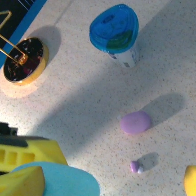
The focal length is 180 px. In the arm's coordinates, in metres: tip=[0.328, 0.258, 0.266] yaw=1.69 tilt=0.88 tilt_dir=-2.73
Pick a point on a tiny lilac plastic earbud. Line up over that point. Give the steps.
Tiny lilac plastic earbud: at (135, 167)
Going straight down, the gripper lands at: (158, 176)
Offset right in the image ≈ -0.040 m
Offset up in the image ≈ 0.016 m
Image right, in the arm's axes = (cos(yaw), sin(yaw)) = (cos(1.69), sin(1.69)) = (-0.119, 0.993)
Image up, in the arm's axes = (-sin(yaw), cos(yaw)) = (-0.993, -0.119)
Move = offset right · image right + offset up · image up = -0.040 · (-0.119, 0.993) + 0.016 · (-0.993, -0.119) = (-0.011, -0.042) m
Target = tip + move = (0.328, 0.258) + (-0.011, -0.042) = (0.317, 0.216) m
Length of the move = √((-0.011)² + (-0.042)²) = 0.043 m
Lined up before moving (within 0.02 m)? 0.043 ≥ 0.02, so no
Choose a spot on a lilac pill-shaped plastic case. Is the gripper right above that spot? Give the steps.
Lilac pill-shaped plastic case: at (135, 122)
Going straight down, the gripper lands at: (158, 176)
Offset right in the image ≈ -0.032 m
Offset up in the image ≈ 0.097 m
Image right, in the arm's axes = (cos(yaw), sin(yaw)) = (cos(1.69), sin(1.69)) = (-0.119, 0.993)
Image up, in the arm's axes = (-sin(yaw), cos(yaw)) = (-0.993, -0.119)
Move = offset right · image right + offset up · image up = -0.032 · (-0.119, 0.993) + 0.097 · (-0.993, -0.119) = (-0.093, -0.043) m
Target = tip + move = (0.328, 0.258) + (-0.093, -0.043) = (0.235, 0.215) m
Length of the move = √((-0.093)² + (-0.043)²) = 0.102 m
Lined up (within 0.02 m)? 0.102 ≥ 0.02, so no
